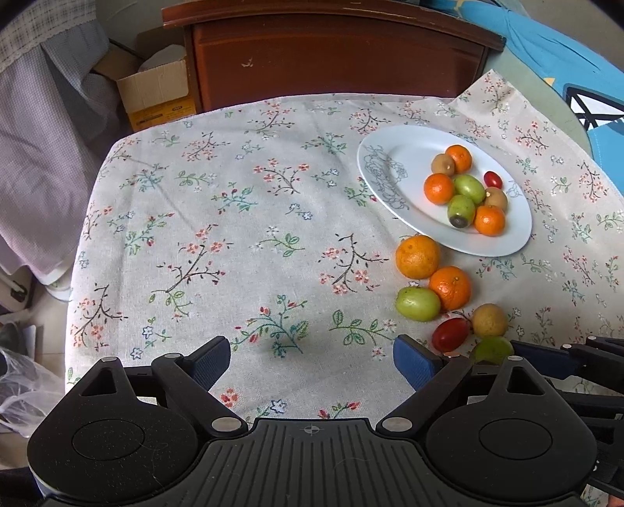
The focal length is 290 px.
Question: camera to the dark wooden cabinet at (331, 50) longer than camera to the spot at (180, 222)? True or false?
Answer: True

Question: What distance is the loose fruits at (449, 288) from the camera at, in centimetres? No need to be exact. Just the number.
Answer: 19

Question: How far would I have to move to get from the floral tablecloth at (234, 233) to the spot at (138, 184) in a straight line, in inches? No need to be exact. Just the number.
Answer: 5

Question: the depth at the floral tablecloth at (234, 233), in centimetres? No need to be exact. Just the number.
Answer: 23

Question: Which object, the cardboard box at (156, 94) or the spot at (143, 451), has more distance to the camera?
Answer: cardboard box at (156, 94)

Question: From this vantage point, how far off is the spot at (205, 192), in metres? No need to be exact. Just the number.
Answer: 0.26

